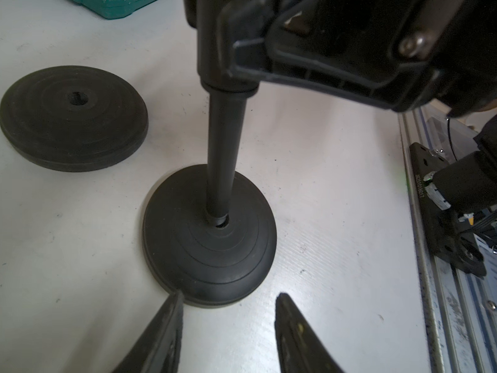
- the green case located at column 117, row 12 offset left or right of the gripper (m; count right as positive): -0.151
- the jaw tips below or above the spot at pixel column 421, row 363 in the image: above
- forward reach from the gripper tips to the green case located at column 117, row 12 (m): 0.287
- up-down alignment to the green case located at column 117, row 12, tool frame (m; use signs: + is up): 0.158
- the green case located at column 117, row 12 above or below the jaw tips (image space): above
